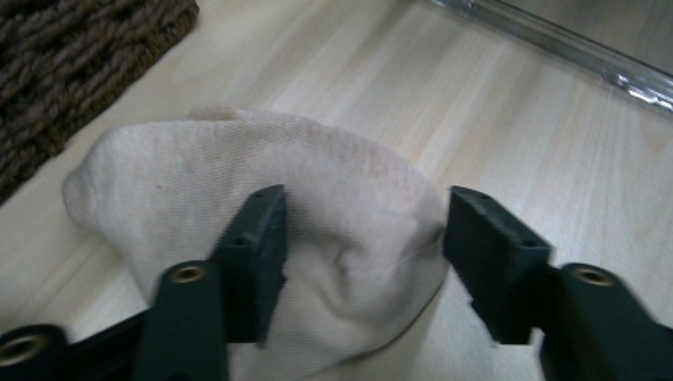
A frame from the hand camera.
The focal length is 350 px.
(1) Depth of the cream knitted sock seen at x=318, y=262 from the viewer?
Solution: About 9.4 cm
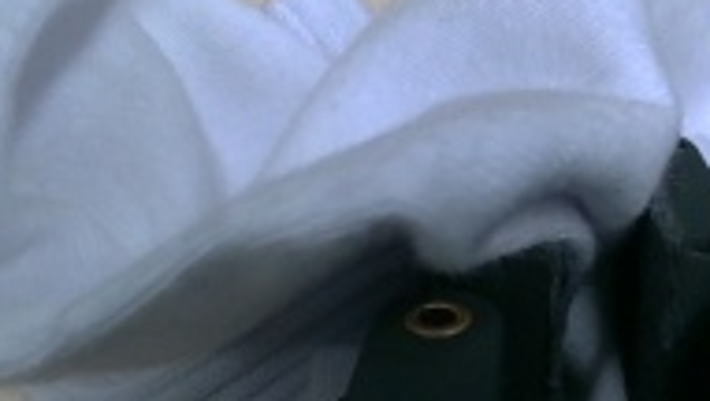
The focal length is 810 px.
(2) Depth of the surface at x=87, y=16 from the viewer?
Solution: About 12.3 cm
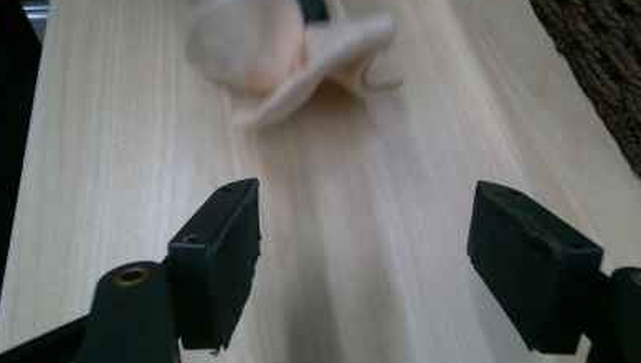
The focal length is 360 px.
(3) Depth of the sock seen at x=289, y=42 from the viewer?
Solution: About 13.0 cm
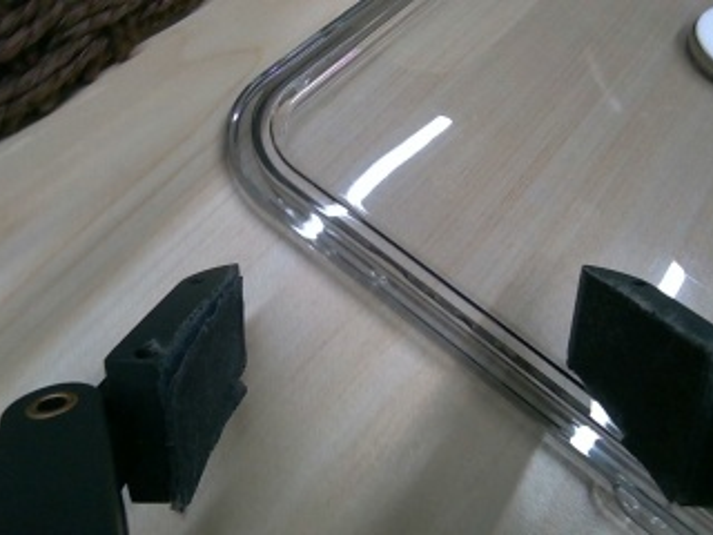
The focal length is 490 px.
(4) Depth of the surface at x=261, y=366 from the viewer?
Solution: About 10.7 cm
